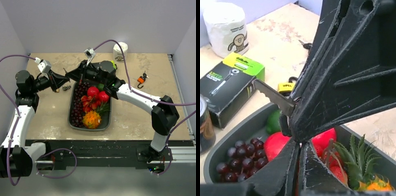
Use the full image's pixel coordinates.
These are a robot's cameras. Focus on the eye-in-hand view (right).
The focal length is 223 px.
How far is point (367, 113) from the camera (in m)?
0.14
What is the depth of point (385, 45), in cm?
13.6
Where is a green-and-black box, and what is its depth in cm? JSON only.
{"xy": [227, 85], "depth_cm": 49.4}
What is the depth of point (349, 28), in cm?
12.1
